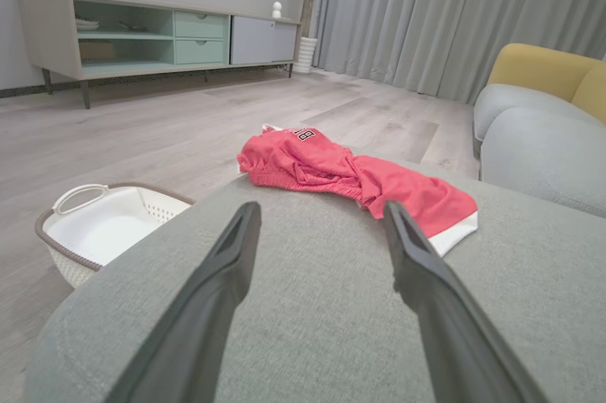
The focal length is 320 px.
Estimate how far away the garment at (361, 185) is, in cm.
36.6
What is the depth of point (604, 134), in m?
1.106
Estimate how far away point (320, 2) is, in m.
3.661
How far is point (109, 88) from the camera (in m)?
1.810
